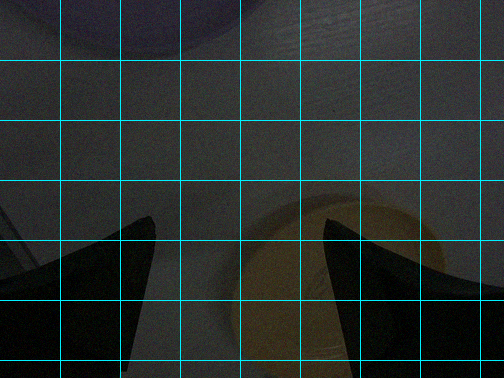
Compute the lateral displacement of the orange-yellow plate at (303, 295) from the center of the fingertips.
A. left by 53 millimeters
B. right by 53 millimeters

B

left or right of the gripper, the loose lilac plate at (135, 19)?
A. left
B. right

A

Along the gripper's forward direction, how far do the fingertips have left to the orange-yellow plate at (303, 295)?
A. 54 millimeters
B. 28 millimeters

B

